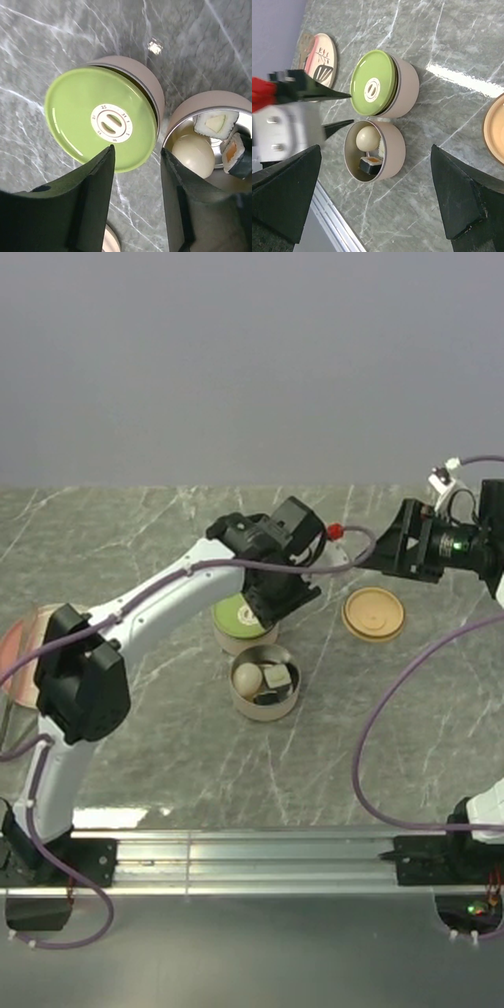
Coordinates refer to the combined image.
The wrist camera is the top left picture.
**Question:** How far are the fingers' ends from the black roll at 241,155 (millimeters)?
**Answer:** 129

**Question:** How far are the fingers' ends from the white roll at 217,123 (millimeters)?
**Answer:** 115

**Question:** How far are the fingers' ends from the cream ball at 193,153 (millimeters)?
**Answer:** 104

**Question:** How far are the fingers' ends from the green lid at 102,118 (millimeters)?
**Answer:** 72

